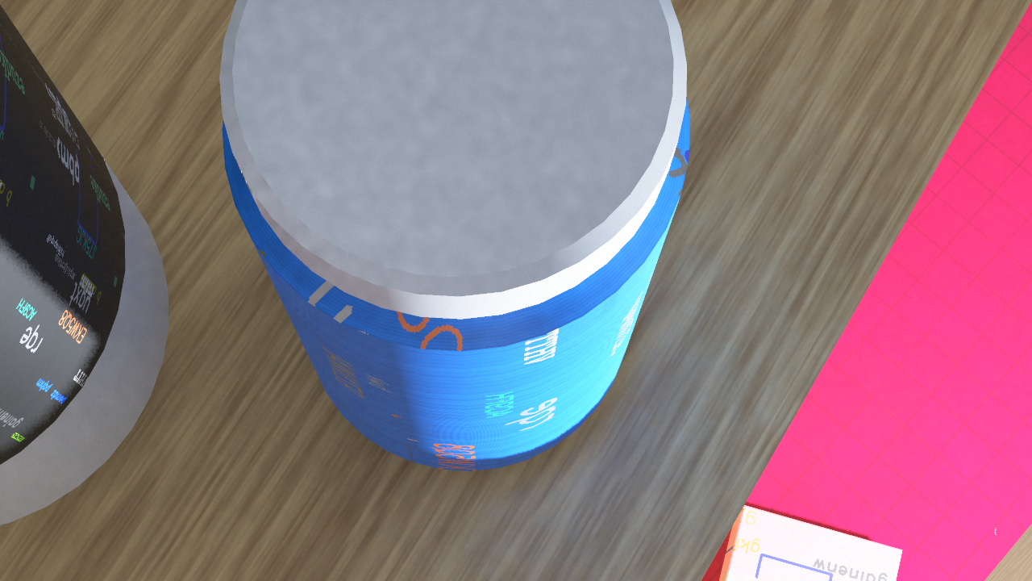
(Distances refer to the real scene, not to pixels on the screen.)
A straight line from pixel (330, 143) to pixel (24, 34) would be 16.9 cm long.
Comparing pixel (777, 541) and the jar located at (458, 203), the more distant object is pixel (777, 541).
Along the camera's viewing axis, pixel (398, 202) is 19.4 cm out.
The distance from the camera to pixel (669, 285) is 32.4 cm.
